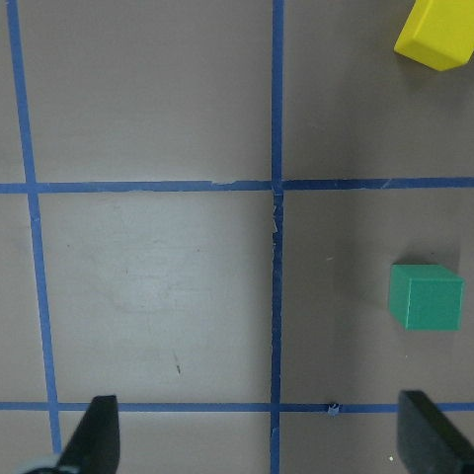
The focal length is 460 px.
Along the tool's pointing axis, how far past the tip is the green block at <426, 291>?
0.247 meters
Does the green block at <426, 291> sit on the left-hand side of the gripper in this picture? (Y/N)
N
